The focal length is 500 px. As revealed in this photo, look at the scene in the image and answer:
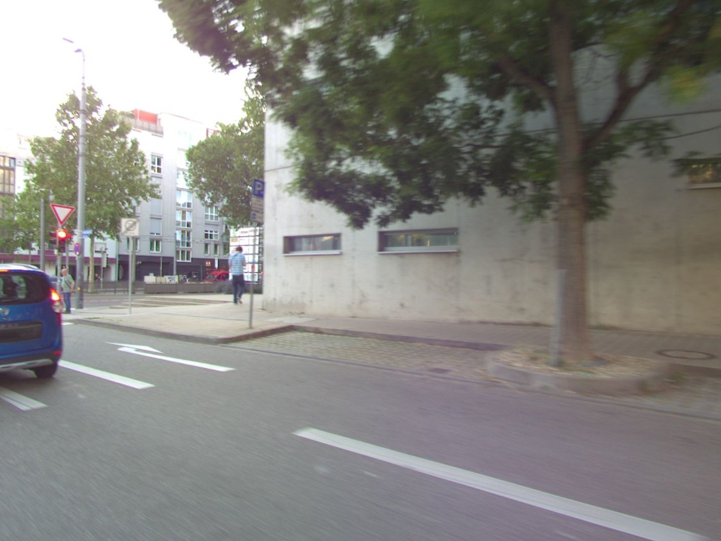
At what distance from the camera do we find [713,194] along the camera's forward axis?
393 inches

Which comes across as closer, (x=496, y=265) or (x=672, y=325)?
(x=672, y=325)

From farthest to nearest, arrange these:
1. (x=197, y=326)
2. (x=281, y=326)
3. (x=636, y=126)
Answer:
(x=197, y=326) → (x=281, y=326) → (x=636, y=126)

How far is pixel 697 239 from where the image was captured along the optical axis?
33.0 ft

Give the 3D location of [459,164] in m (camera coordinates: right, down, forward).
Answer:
(1.69, -1.77, 8.85)

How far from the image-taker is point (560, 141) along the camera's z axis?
7.92 m

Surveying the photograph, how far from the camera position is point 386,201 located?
10.6 metres

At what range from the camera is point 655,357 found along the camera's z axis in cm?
777

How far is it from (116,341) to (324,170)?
21.0ft

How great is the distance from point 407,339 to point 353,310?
334 cm

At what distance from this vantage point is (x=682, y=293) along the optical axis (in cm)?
1013

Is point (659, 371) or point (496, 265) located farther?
point (496, 265)

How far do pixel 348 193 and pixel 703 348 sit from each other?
21.7 ft

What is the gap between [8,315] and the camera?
19.8ft

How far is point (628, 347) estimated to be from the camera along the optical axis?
8.69m

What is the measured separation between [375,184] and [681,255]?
598 centimetres

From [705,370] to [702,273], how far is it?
3.56 meters

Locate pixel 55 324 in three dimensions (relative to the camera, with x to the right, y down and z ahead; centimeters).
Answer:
(-420, 73, 659)

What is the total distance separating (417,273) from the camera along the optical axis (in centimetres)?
1231

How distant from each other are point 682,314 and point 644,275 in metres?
0.95

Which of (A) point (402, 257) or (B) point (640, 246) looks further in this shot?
(A) point (402, 257)

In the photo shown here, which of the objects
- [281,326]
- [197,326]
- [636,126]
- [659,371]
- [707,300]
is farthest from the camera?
[197,326]

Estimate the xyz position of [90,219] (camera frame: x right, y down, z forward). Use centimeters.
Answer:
(-1832, -334, 3264)
